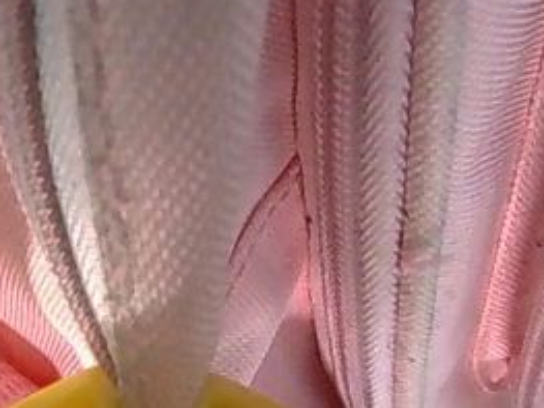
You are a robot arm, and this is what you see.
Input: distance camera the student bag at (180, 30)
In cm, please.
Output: Approx. 6.5 centimetres.
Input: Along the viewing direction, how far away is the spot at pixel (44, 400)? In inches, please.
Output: Approx. 3.2 inches.
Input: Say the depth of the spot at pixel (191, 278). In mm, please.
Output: Approx. 75 millimetres.
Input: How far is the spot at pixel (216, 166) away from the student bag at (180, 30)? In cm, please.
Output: Approx. 1.3 centimetres.
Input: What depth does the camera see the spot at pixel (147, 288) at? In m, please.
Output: Approx. 0.075 metres.
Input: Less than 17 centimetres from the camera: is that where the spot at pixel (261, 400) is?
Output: Yes.
